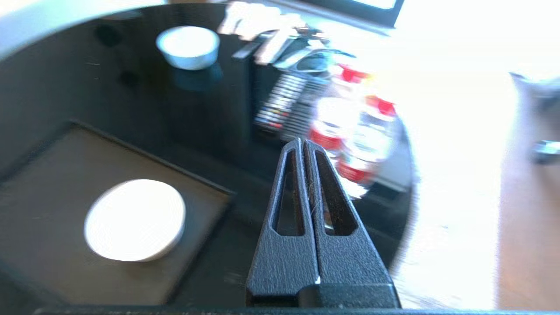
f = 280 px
Question: In this picture, how far from the camera is the dish at (135, 218)?
Answer: 40.7cm

Question: In this picture, how far from the camera is pixel (64, 113)?
Answer: 57.6cm

Question: In this picture, how far from the camera is pixel (530, 87)?
Answer: 140.4cm

Question: In this picture, how far from the camera is pixel (51, 123)?
Answer: 56.0cm

Question: In this picture, how far from the camera is pixel (21, 263)?
Answer: 40.2cm

Question: In this picture, how far from the camera is pixel (183, 54)?
Answer: 67.0cm

Question: Check whether the distance from the camera to pixel (230, 102) is below 200cm.
Answer: yes

